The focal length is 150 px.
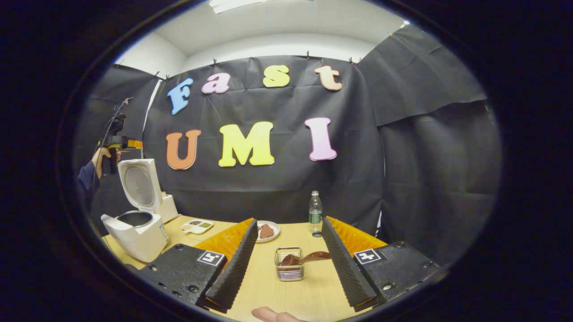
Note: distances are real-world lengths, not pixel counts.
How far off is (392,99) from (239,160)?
1077mm

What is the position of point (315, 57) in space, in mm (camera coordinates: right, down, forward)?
(249, -1081, 915)

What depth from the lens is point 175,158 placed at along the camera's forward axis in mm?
739

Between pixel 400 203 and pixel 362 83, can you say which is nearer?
pixel 400 203

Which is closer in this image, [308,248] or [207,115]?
[308,248]

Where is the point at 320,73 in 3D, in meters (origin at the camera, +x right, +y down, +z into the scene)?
(0.257, -0.808, 0.886)

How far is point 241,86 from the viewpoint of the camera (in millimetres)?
870

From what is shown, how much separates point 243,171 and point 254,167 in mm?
75

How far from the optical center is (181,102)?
751 millimetres

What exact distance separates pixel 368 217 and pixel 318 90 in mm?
1078

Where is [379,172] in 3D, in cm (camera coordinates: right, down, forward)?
(60.6, 6.4, 80.0)

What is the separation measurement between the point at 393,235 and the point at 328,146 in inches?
32.26

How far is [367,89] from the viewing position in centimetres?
84.1

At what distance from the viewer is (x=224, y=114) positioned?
843mm

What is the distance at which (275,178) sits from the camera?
0.82 meters

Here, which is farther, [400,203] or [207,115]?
[207,115]

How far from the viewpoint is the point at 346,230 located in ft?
0.36

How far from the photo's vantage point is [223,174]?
2.655 feet

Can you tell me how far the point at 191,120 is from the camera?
0.78 m

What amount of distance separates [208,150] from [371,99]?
4.024 ft

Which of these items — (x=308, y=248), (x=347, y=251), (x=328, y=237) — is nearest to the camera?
(x=347, y=251)

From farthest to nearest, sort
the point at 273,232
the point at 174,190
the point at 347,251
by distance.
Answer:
the point at 174,190 > the point at 273,232 > the point at 347,251

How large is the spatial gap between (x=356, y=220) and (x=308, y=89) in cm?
109.3
